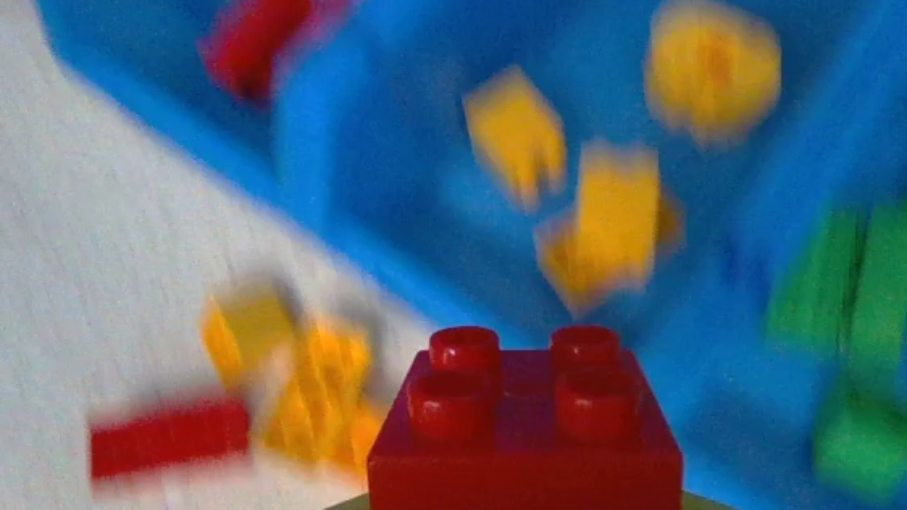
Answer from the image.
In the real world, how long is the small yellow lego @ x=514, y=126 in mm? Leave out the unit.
64
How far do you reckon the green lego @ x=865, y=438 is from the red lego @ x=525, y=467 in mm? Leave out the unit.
244
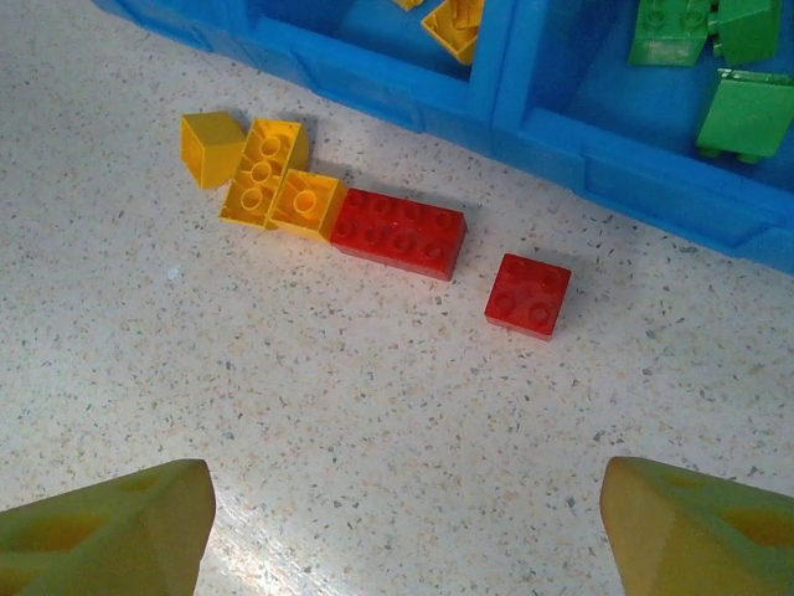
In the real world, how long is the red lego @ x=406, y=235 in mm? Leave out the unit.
65
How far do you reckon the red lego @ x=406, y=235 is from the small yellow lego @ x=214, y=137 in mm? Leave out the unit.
134
